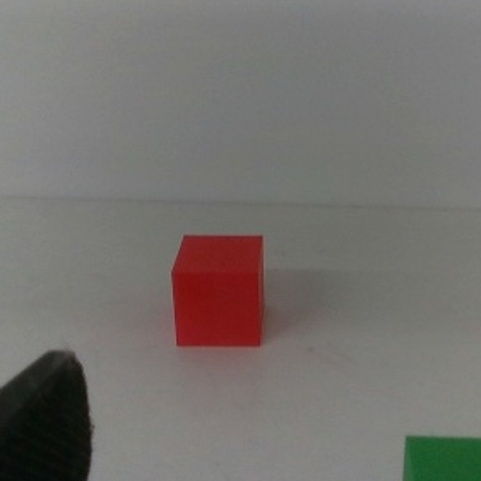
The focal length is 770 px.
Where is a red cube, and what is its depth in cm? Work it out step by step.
Position in the image: (218, 291)
Opposite edges: (217, 235), (217, 346)
Apparent size = 346 - 235 = 111 px
True size ~ 6.8 cm
Distance from the camera = focal length * true size / apparent size = 770 * 6.8 / 111 = 47.2 cm
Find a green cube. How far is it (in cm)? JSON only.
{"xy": [471, 469], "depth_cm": 28.1}
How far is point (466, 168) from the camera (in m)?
0.629
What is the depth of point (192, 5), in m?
0.594
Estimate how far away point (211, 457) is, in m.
0.370
